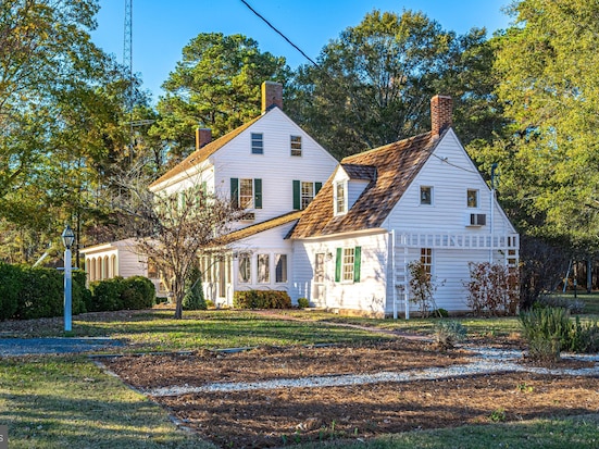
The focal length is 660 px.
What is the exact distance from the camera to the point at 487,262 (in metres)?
23.5

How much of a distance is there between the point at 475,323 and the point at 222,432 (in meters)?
13.8

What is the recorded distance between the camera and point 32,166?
27.4 metres

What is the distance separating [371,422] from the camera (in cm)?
690

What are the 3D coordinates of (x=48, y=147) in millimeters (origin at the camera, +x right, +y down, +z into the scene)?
(-10717, -3294, 27796)

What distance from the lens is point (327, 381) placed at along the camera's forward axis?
9498mm

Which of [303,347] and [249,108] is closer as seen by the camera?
[303,347]

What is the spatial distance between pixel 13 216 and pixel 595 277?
150 ft

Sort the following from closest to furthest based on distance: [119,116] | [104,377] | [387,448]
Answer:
[387,448] → [104,377] → [119,116]

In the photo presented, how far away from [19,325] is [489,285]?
49.7ft

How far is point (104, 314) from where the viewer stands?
22228 mm

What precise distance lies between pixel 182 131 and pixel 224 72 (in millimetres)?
5367

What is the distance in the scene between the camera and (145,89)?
49.4 meters

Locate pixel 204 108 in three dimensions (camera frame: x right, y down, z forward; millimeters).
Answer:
(-6354, -7812, 44008)

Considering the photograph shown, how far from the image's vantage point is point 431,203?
907 inches

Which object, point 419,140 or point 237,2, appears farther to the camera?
point 419,140

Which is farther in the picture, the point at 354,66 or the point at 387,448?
the point at 354,66

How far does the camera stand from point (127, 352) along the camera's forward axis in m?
12.0

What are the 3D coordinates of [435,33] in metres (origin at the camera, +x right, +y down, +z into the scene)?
(8.73, -12.29, 42.49)

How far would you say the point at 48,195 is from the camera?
2871 cm

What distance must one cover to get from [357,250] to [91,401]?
16340mm

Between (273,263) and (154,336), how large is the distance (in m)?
12.7

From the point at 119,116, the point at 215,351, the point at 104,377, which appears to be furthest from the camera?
the point at 119,116
